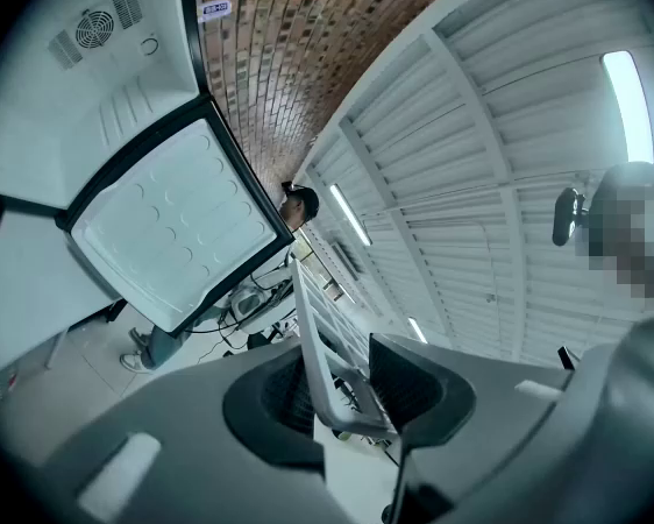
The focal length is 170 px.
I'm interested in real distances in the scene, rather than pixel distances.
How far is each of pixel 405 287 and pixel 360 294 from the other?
1.240 m

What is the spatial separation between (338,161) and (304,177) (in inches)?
53.02

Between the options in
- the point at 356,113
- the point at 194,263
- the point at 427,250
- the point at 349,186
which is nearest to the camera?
the point at 194,263

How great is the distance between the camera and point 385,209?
237.6 cm

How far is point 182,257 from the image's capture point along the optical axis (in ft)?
1.182

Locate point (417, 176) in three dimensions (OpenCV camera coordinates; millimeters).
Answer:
(1059, -1018, 1785)

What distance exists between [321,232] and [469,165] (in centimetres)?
358.6

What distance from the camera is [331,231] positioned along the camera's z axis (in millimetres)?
4443

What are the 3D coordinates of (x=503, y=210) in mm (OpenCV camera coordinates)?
(1691, -487, 1176)

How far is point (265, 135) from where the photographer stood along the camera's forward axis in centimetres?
125.5

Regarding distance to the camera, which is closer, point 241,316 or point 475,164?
point 241,316

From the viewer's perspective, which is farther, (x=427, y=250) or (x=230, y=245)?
(x=427, y=250)

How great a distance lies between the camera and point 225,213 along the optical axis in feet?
1.256

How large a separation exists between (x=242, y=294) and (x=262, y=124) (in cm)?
118.8

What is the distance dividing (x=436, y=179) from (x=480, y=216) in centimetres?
62.0

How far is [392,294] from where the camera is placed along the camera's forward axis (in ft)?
14.141

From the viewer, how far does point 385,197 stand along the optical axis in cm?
231.8

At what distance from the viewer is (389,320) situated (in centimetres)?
461.3

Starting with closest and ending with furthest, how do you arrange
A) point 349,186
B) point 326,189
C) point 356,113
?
point 356,113 → point 349,186 → point 326,189

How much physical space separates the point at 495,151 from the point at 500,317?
2.508 m

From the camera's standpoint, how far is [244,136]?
3.573 ft

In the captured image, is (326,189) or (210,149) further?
(326,189)

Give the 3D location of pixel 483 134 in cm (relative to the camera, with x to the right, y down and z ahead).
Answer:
(115.2, -95.3, 82.3)
